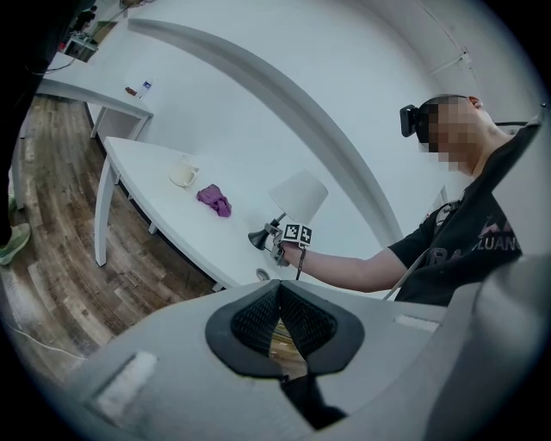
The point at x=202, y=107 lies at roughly 646 millimetres from the camera.
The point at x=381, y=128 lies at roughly 581 millimetres from the camera.
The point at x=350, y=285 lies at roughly 344 millimetres from the camera.
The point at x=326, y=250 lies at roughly 938 millimetres from the camera.
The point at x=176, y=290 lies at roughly 693 millimetres from the camera.
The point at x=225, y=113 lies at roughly 671 millimetres from the camera.
